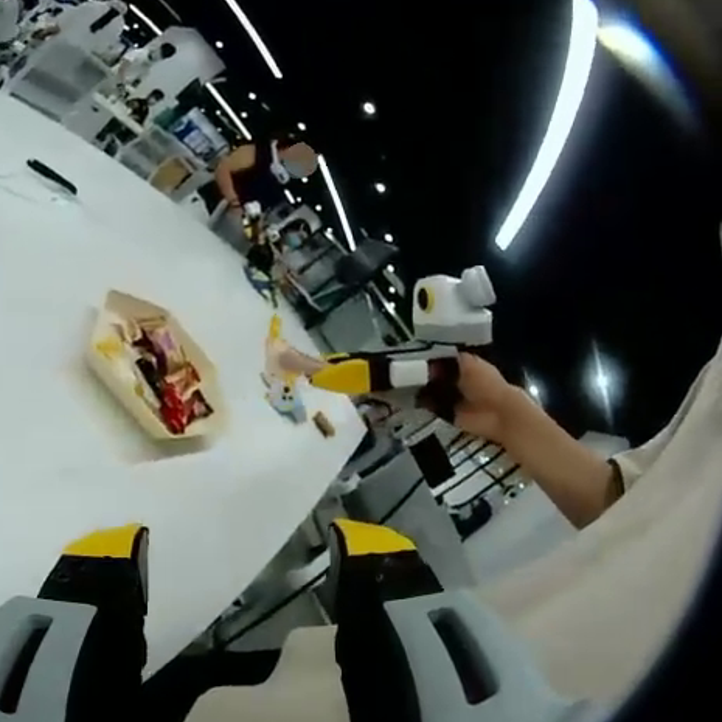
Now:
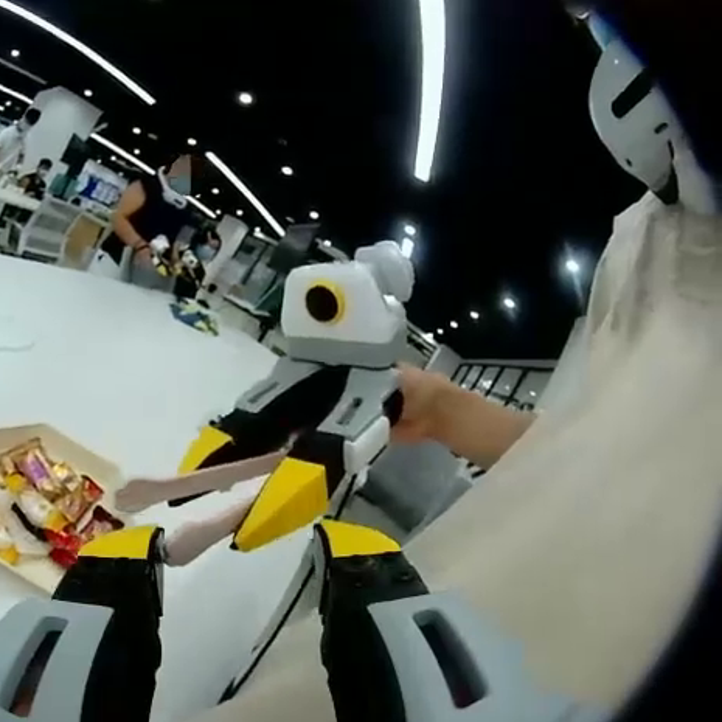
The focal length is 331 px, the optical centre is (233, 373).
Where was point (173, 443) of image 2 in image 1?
[243, 373]
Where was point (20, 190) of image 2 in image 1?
[128, 110]
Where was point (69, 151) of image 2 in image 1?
[185, 91]
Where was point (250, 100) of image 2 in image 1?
[372, 111]
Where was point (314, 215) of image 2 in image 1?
[389, 238]
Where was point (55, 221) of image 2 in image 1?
[152, 150]
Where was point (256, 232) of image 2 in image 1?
[328, 232]
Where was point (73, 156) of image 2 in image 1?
[187, 97]
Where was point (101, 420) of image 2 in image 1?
[196, 330]
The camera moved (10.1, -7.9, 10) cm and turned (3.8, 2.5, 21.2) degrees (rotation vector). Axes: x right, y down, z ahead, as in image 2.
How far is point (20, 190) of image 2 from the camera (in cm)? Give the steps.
Match in image 1: (128, 110)
Lens distortion: too large to triangulate
Depth by eye ~ 263.9 cm
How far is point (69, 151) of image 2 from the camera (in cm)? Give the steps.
Match in image 1: (185, 91)
Lens distortion: too large to triangulate
Depth by eye ~ 269.1 cm
